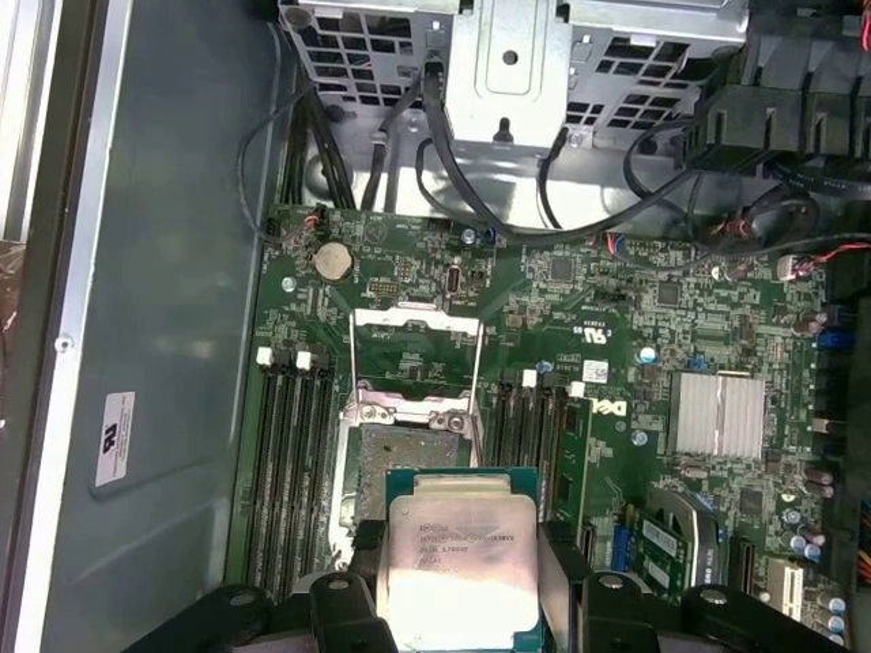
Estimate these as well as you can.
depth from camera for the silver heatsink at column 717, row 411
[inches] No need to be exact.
11 in
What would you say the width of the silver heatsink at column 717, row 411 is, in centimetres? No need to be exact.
5 cm
